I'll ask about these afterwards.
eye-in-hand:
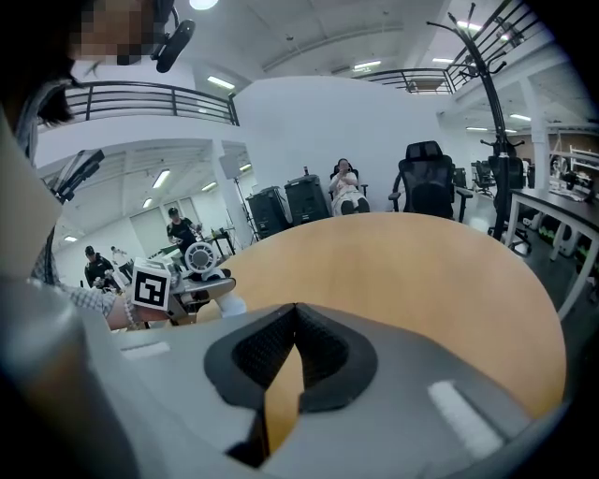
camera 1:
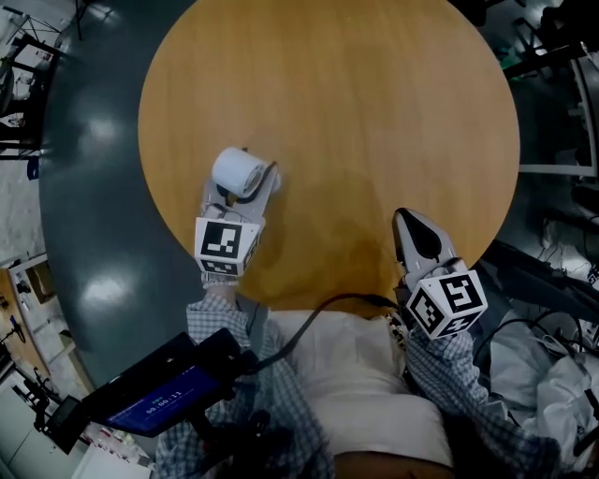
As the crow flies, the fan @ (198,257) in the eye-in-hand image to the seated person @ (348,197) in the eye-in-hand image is 6.6 ft.
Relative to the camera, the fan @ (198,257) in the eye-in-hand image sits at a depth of 0.7 ft.
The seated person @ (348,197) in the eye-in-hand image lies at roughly 6.2 ft from the camera.
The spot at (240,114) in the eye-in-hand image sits 7.6 ft from the camera.
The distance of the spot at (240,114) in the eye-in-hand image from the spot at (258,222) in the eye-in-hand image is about 7.9 ft.
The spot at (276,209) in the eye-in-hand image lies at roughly 7.8 ft from the camera.
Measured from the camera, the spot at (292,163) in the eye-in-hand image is 8.0 ft away.
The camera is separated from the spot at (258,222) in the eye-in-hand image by 8.0 ft.
